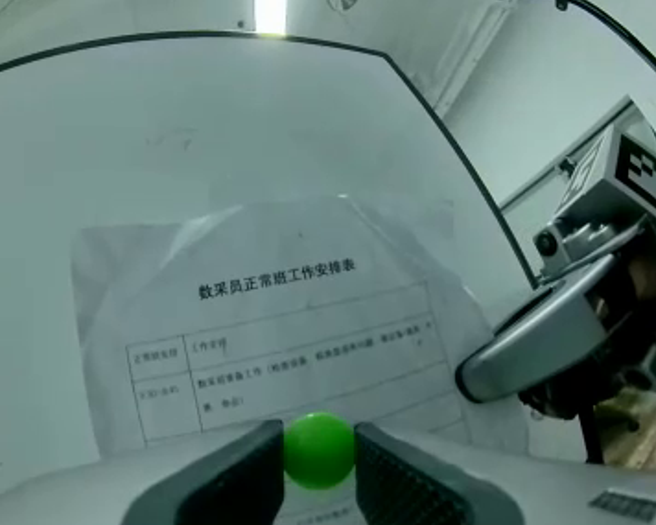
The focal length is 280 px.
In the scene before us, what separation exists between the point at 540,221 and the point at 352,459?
2936 millimetres

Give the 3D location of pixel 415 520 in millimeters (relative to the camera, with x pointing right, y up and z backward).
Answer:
(27, -76, -61)

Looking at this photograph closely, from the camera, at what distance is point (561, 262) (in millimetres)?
165

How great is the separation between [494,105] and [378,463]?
3.221 metres

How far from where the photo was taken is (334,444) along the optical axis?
103 millimetres

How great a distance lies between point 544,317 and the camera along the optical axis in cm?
11.0

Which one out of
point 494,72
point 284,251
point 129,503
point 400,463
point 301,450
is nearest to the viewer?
point 129,503

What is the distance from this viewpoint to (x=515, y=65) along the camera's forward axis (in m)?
2.008

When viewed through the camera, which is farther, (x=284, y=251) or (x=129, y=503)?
(x=284, y=251)

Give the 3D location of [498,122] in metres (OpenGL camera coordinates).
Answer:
(1.661, 1.394, -2.372)

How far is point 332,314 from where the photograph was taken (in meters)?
0.155

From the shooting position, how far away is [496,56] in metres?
2.122

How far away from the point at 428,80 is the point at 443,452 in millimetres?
3167

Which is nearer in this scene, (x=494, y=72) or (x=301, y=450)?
(x=301, y=450)

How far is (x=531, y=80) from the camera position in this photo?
1931 mm

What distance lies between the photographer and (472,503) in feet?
0.147

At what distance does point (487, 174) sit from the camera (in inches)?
105.03

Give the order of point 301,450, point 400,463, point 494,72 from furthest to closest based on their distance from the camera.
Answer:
point 494,72 → point 301,450 → point 400,463

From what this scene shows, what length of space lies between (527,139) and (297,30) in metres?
2.243

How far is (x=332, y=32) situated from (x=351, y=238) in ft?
9.387

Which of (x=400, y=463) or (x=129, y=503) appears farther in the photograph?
(x=400, y=463)

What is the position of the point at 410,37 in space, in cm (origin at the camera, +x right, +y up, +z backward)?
(77.4, 213.0, -221.8)

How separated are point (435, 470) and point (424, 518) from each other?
16 mm
